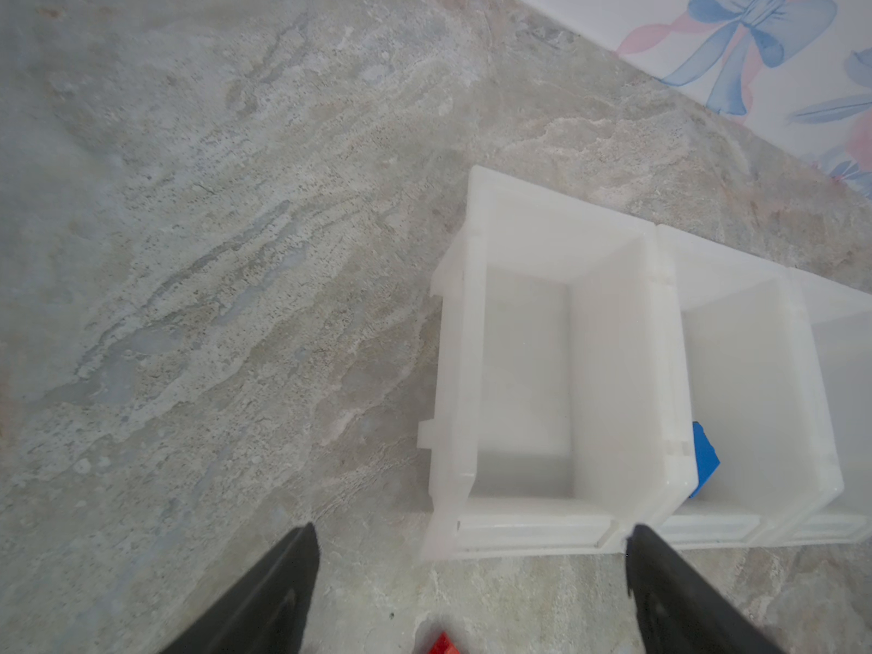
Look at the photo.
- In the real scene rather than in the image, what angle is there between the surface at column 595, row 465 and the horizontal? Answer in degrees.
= 90
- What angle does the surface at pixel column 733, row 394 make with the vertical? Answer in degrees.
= 2
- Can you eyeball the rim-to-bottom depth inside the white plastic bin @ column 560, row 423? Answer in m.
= 0.077
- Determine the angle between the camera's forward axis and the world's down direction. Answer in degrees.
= 22
